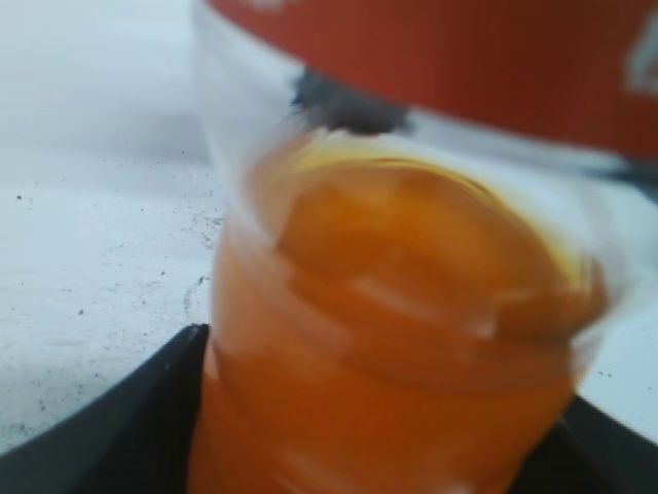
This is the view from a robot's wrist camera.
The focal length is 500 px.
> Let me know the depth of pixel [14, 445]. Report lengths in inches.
5.1 inches.
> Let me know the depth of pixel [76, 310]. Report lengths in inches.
6.5 inches.
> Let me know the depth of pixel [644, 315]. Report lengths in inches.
8.1 inches.
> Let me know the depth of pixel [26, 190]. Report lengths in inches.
8.2 inches.
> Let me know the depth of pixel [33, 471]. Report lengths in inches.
2.6 inches.
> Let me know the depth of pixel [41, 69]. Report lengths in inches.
11.5 inches.
